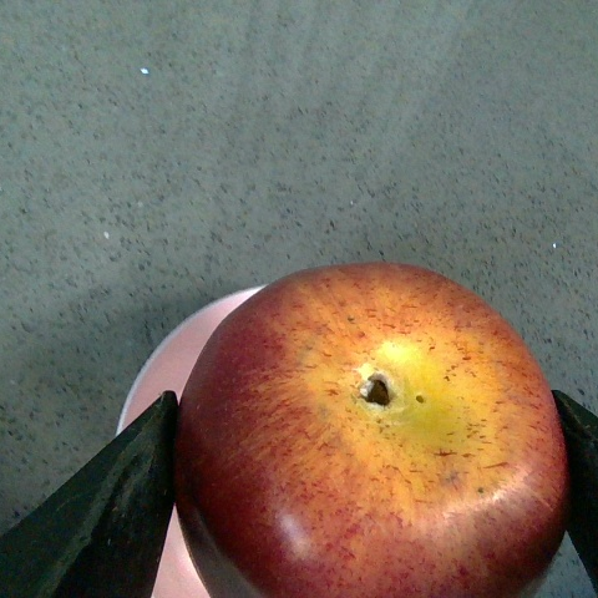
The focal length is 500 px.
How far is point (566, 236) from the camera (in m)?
0.30
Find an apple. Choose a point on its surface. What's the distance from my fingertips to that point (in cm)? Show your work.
Where the fingertips would meet: pixel (354, 411), depth ≈ 10.2 cm
Apple: pixel (370, 449), depth ≈ 7.5 cm
Forward = object depth - fingertip depth = 7.5 - 10.2 = -2.7 cm
Right of the fingertips ≈ 0.0 cm
Down from the fingertips ≈ 0.0 cm
Distance = √(forward² + right² + down²) = √((-2.7)² + 0.0² + 0.0²) = 2.7 cm
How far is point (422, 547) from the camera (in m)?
0.07
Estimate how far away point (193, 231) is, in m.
0.23
